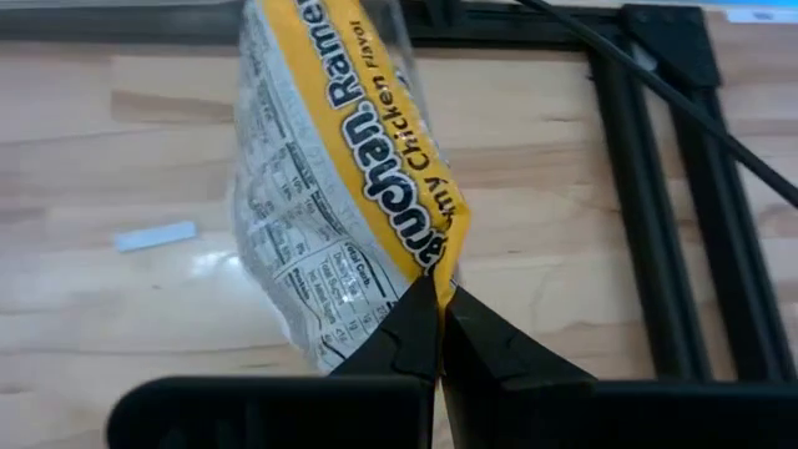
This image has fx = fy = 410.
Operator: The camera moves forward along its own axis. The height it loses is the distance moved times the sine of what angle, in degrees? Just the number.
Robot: 75
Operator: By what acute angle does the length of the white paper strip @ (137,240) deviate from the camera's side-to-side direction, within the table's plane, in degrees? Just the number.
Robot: 13
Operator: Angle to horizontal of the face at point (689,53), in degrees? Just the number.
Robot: 1
